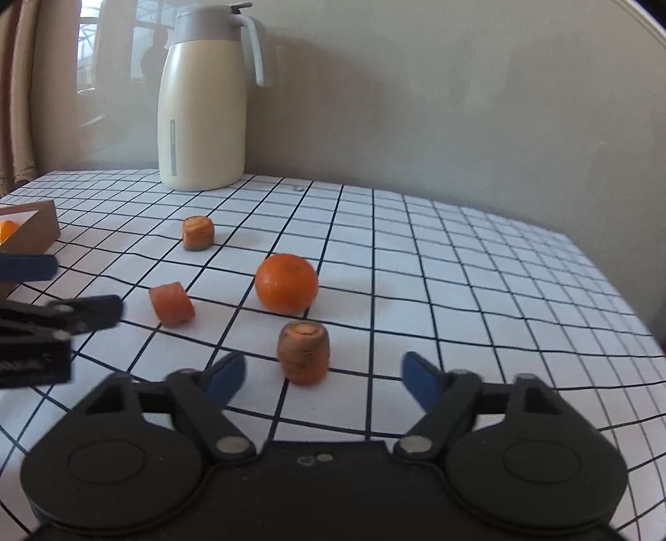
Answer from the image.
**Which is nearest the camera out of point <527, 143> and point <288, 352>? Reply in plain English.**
For point <527, 143> versus point <288, 352>, closer to the camera is point <288, 352>.

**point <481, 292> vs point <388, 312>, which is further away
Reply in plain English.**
Of point <481, 292> and point <388, 312>, the camera is farther from point <481, 292>.

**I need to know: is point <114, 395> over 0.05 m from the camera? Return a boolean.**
true

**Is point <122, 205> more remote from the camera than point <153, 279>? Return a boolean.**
true

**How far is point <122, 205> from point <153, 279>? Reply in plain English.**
Point <153, 279> lies at a distance from point <122, 205> of about 0.207 m.

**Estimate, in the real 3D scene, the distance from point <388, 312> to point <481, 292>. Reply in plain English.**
Taking depth into account, point <388, 312> and point <481, 292> are 0.106 m apart.

